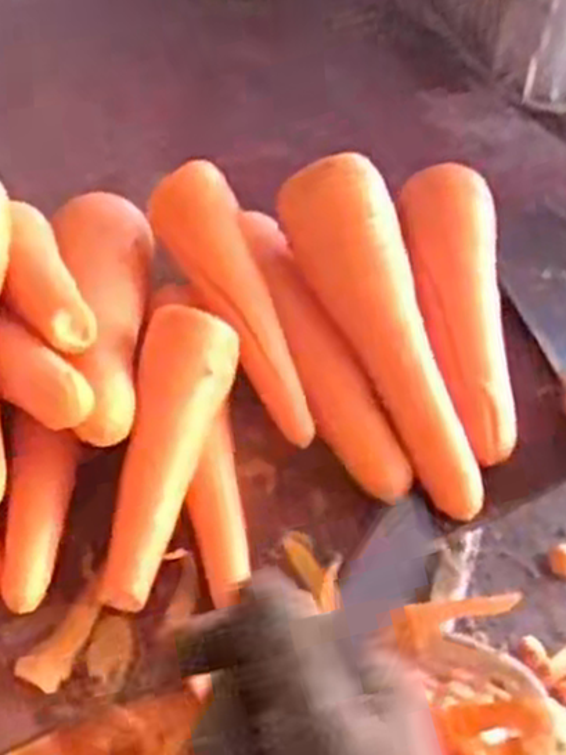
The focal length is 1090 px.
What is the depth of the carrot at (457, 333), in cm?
63.1
